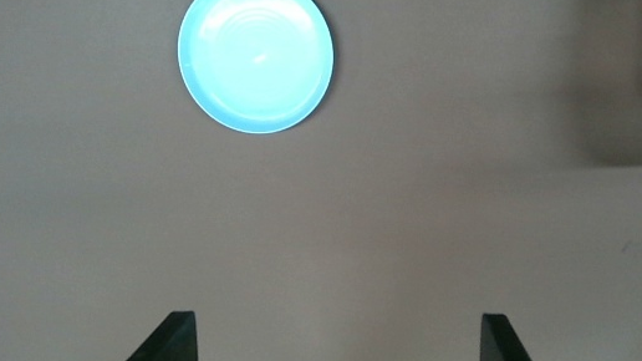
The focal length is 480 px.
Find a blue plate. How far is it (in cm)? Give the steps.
Pixel: (255, 37)
Edge pixels: (178, 52), (332, 52)
Apparent size = 332 - 178 = 154 px
True size ~ 18.3 cm
Depth = focal length * true size / apparent size = 480 * 18.3 / 154 = 57.0 cm
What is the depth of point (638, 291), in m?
0.629
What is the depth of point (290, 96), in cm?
58.4
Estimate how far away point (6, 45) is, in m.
0.592
